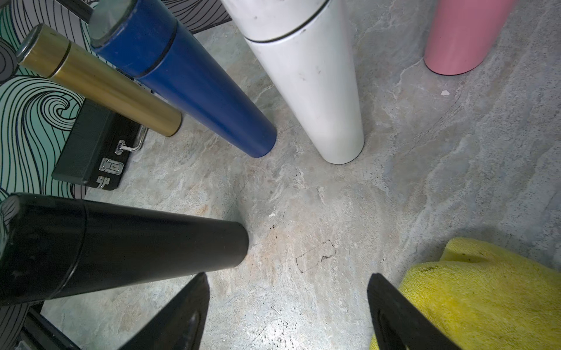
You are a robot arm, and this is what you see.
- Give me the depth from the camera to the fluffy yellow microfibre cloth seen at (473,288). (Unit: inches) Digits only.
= 6.1
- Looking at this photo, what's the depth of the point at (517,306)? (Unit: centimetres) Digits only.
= 14.3
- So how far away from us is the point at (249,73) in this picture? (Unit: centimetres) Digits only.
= 40.5
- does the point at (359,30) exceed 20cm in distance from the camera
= yes
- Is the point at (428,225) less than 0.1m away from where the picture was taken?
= no
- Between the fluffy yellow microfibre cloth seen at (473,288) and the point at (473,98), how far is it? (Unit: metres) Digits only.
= 0.201
